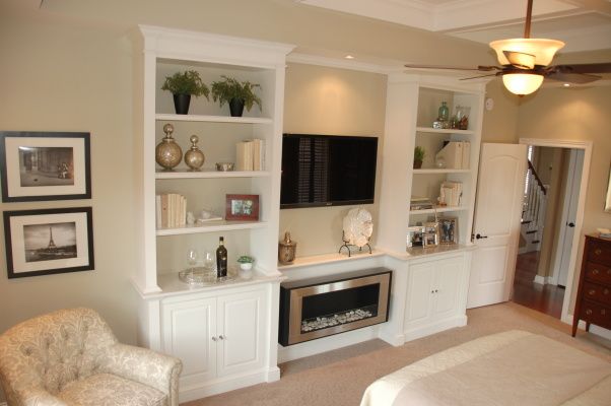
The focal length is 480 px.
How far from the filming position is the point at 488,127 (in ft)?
18.0

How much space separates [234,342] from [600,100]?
4363 mm

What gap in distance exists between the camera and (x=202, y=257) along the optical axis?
3766mm

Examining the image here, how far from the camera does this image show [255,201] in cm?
373

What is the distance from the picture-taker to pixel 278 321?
387cm

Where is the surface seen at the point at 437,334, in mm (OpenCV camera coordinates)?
(1351, 1341, 4938)

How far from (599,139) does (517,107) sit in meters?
1.01

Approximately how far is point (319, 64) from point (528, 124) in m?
2.95

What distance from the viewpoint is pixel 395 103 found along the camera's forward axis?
4.52 metres

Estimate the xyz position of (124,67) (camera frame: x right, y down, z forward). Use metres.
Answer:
(-1.22, -0.91, 3.26)

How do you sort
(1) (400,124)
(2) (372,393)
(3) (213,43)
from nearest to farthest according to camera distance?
(2) (372,393) → (3) (213,43) → (1) (400,124)

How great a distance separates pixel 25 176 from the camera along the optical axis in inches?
120

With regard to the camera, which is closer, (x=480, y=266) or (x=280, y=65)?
(x=280, y=65)

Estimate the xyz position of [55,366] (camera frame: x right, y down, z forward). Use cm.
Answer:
(-142, 93, 274)

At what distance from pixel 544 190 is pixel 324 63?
5.87 m

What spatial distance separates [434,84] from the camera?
450cm

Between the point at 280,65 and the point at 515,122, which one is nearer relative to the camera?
the point at 280,65

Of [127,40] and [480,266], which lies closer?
[127,40]

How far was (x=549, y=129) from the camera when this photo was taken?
5.45 m

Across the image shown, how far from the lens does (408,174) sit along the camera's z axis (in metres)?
4.48

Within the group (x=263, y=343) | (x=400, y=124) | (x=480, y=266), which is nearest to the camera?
(x=263, y=343)

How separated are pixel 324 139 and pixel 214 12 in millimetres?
1404

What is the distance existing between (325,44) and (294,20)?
297 mm
